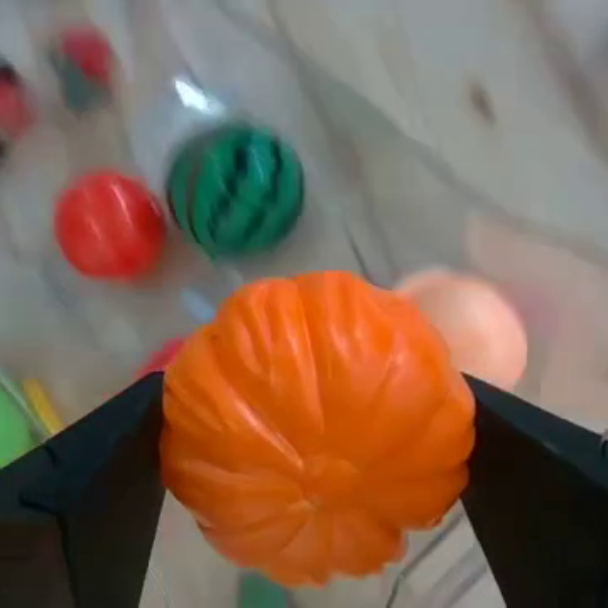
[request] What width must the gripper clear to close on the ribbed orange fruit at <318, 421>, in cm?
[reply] 4.8 cm
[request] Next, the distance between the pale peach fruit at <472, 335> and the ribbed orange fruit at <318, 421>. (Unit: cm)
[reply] 14.7 cm
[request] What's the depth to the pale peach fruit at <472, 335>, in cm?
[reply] 20.8 cm
